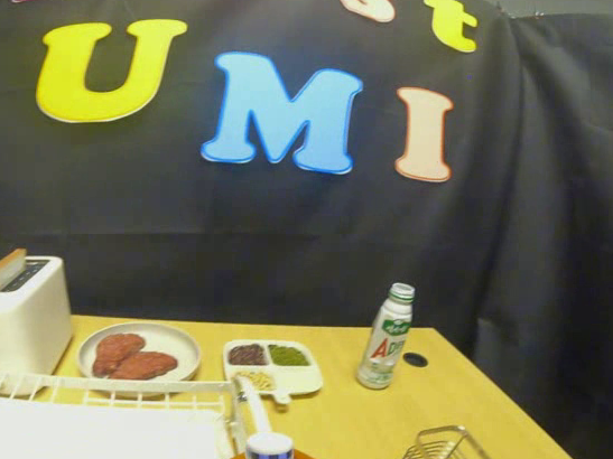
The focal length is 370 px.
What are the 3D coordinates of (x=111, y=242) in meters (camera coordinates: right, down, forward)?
(-0.415, 0.013, 0.714)

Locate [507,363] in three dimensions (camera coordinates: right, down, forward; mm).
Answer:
(613, 416, 913)

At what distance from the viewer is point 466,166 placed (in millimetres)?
993

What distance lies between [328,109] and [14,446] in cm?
93.0

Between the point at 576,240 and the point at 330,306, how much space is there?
0.720 m

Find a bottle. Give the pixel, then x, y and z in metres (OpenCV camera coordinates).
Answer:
(388, 336), at (0.127, 0.181, 0.527)

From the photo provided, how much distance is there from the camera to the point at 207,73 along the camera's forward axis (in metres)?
0.737

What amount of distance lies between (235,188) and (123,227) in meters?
0.261

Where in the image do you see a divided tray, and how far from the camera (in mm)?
(275, 366), 539 mm

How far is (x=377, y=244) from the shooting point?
3.062 ft

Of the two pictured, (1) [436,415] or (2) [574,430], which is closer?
(1) [436,415]

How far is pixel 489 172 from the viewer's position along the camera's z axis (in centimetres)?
101.7

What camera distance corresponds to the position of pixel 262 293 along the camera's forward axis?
0.850 meters

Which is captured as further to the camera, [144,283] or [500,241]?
[500,241]

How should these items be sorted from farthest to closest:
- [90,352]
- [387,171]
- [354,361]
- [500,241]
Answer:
[500,241]
[387,171]
[354,361]
[90,352]

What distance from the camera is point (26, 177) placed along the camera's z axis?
62.7 cm

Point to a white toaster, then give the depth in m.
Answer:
(14, 319), 0.332 m

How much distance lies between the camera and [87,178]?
0.680 meters

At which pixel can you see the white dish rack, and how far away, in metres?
[44,449], 0.258 metres

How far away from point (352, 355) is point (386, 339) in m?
0.157

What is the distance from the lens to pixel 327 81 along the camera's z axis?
2.730 ft
